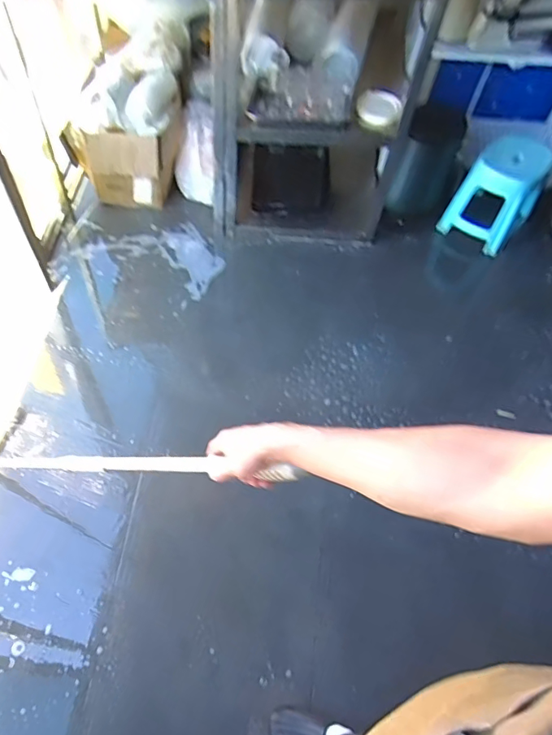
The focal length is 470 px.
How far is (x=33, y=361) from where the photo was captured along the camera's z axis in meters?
1.712

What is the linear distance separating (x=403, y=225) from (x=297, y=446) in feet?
5.387

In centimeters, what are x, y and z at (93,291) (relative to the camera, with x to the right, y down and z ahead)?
(-71.3, -26.2, 183.4)

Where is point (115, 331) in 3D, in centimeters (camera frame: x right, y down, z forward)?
(-62.5, -11.3, 181.4)

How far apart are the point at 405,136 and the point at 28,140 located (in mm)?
1232

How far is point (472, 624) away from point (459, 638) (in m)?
0.052

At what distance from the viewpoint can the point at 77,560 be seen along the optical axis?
1267mm

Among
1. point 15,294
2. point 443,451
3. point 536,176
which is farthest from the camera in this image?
point 536,176

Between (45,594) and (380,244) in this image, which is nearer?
(45,594)

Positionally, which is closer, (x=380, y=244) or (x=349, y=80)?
(x=349, y=80)

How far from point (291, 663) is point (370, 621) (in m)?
0.257

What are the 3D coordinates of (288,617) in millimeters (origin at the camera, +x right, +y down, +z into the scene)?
(36, 718, 1240)

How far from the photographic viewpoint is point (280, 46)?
162.8 cm

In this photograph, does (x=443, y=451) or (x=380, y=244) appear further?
(x=380, y=244)

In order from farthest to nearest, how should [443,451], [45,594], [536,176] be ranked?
[536,176]
[45,594]
[443,451]

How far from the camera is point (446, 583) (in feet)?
4.258

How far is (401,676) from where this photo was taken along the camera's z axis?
4.006 ft

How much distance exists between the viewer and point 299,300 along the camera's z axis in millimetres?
1841

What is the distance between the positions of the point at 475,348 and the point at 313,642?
1121mm

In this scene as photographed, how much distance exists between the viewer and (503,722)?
0.424 meters

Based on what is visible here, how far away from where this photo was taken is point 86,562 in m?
1.267

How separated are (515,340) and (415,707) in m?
1.382

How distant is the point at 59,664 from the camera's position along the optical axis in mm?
1060
